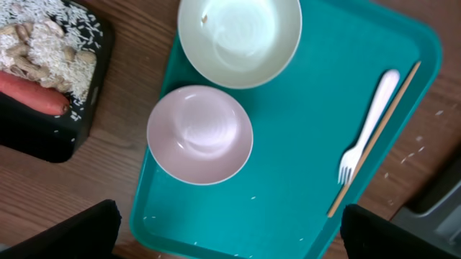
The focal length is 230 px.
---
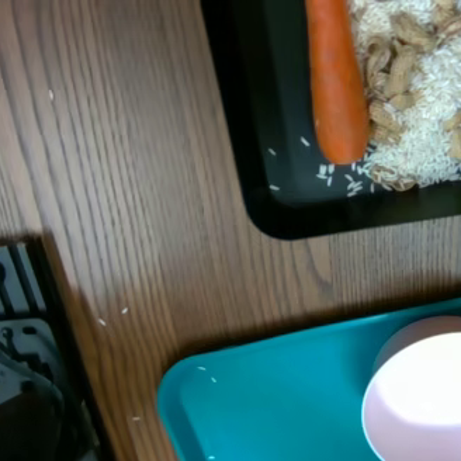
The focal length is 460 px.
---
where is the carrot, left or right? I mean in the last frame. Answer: right
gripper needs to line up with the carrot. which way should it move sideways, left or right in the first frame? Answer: left
